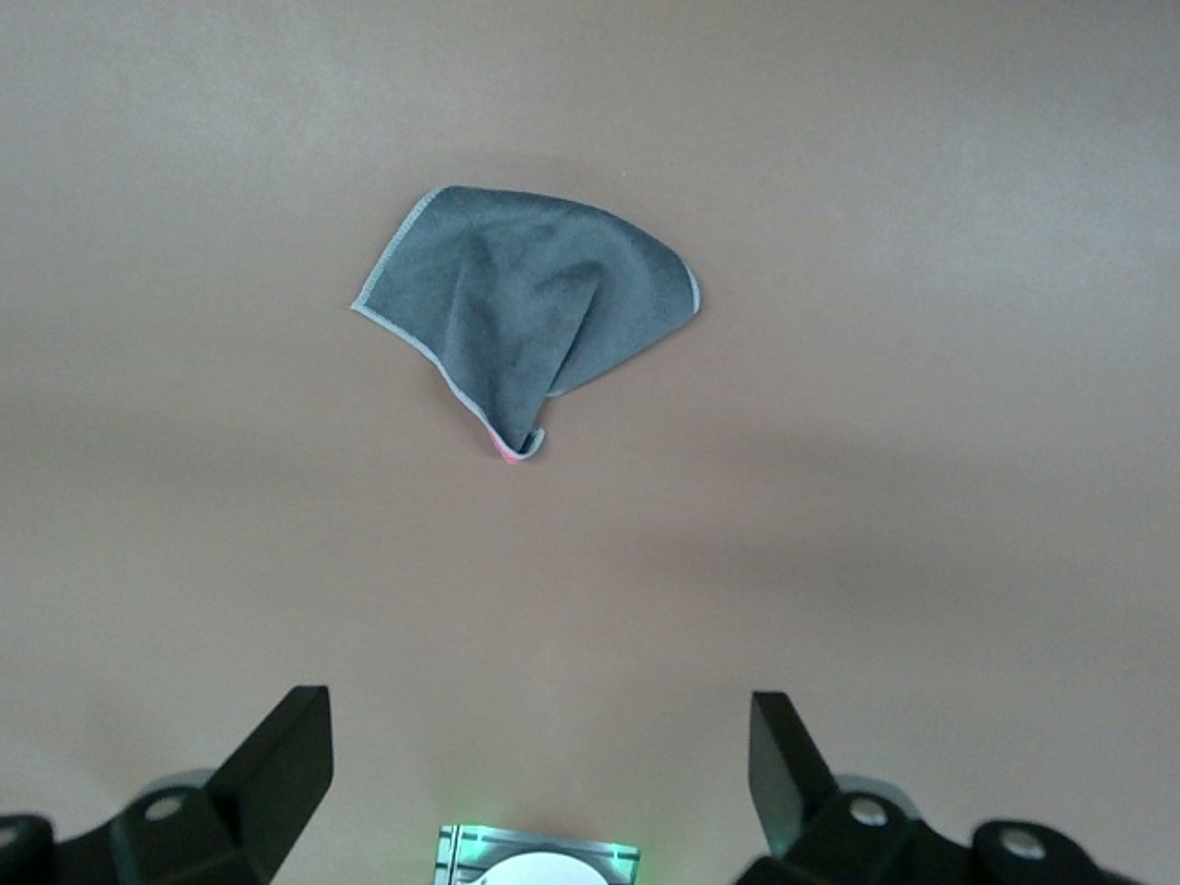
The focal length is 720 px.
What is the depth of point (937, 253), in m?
0.54
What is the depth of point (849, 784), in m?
0.68
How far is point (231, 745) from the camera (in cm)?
65.6
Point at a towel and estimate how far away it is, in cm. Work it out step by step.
Pixel: (526, 325)
Edges: (426, 196), (608, 372)
Apparent size = √((608 - 426)² + (372 - 196)²) = 253 px
True size ≈ 18.4 cm
Depth = focal length · true size / apparent size = 720 · 18.4 / 253 = 52.4 cm
